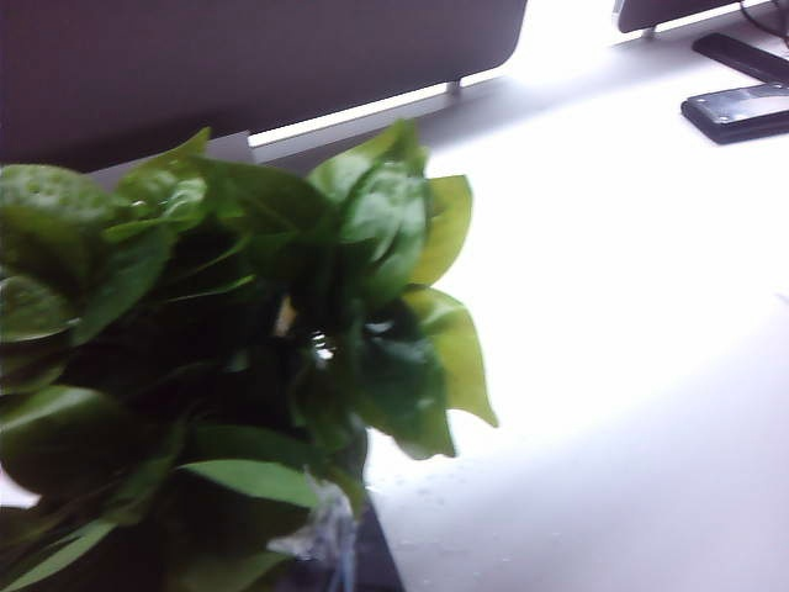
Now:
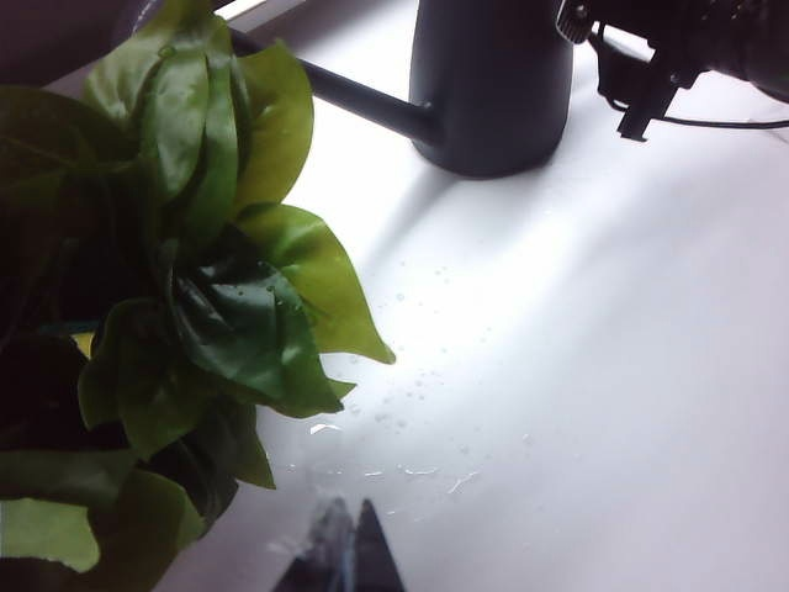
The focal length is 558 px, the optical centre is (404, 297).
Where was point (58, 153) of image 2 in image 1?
[289, 220]
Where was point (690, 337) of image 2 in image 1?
[708, 469]
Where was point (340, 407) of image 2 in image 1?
[455, 454]
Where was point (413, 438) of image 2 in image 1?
[449, 511]
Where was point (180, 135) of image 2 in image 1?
[380, 225]
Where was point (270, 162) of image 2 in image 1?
[430, 255]
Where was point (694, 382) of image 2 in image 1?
[707, 511]
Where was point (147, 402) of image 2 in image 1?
[322, 417]
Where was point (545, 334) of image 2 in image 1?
[578, 441]
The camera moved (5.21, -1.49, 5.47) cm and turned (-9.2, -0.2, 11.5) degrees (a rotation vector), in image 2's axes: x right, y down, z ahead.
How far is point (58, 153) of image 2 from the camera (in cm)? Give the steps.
Match in image 1: (289, 220)
Lens distortion: small
Corrected for the turn = (289, 220) rotated by (9.2, 0.2, -11.5) degrees = (265, 152)
Disparity in x = 265 - 58 = 207 px
Pixels from centre = 265 - 404 = -139 px
Depth = (focal length × move right - pixels from centre × move ahead) / disparity = (558 × 5.21 - (-139) × 5.47) / 207 = (2907.18 - (-760.33)) / 207 = 3667.51 / 207 = 17.7 cm
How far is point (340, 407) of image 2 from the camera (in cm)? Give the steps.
Match in image 1: (455, 454)
Lens distortion: small
Corrected for the turn = (455, 454) rotated by (9.2, 0.2, -11.5) degrees = (476, 348)
Disparity in x = 476 - 340 = 136 px
Pixels from centre = 476 - 404 = 72 px
Depth = (focal length × move right - pixels from centre × move ahead) / disparity = (558 × 5.21 - 72 × 5.47) / 136 = (2907.18 - 393.84) / 136 = 2513.34 / 136 = 18.5 cm
